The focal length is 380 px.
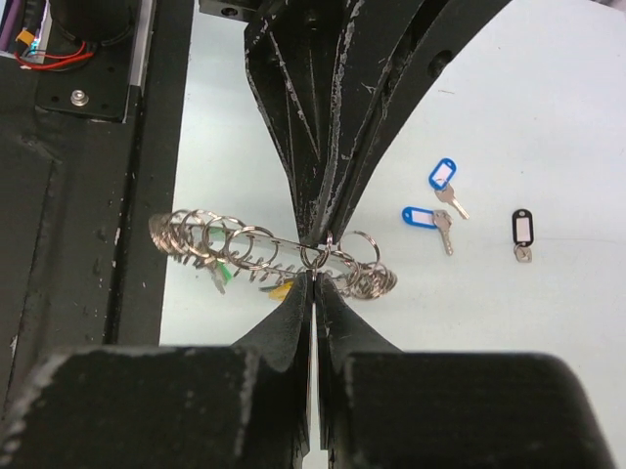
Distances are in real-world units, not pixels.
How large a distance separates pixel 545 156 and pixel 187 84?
1.515 ft

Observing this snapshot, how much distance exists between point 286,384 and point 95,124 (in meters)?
0.384

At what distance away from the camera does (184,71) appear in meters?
0.394

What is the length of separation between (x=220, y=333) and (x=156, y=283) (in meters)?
0.072

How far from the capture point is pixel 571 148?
534 millimetres

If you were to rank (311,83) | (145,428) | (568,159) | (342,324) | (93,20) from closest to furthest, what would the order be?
1. (145,428)
2. (342,324)
3. (311,83)
4. (93,20)
5. (568,159)

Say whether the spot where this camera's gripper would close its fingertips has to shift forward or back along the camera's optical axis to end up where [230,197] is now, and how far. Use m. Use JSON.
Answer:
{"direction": "forward", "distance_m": 0.223}

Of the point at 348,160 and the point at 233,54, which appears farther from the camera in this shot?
the point at 233,54

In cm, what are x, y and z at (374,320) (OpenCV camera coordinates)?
(5.7, 8.5, 38.4)

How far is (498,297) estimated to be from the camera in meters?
0.436

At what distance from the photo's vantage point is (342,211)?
150 mm

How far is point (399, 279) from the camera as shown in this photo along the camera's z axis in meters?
0.404

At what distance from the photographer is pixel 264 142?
0.397 meters

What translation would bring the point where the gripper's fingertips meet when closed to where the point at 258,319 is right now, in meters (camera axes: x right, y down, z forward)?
(-0.053, 0.060, 0.202)

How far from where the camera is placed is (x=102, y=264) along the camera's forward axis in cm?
32.3

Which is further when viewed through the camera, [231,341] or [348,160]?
[231,341]

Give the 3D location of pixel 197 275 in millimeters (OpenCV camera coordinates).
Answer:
(-109, 35, 346)

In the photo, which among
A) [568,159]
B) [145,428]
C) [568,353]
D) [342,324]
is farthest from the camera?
[568,159]

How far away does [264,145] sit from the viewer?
0.397 m

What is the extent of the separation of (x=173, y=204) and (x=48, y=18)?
0.215 metres

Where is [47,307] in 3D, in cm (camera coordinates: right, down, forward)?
(-21.7, 5.7, 30.3)

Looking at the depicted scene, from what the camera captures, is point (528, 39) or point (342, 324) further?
point (528, 39)

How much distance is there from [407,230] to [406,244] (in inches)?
0.66

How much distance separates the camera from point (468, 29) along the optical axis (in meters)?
0.114

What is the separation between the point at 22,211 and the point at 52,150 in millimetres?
59

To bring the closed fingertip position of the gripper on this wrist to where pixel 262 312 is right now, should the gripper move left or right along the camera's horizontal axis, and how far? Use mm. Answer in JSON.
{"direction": "left", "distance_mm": 50}

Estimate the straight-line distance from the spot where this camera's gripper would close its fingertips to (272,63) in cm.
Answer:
8.8
